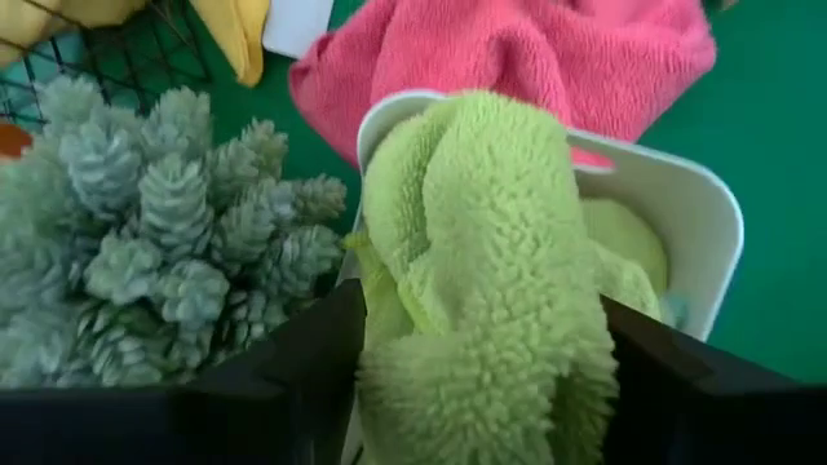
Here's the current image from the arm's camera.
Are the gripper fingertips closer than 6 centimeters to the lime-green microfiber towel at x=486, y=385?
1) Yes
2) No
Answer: 1
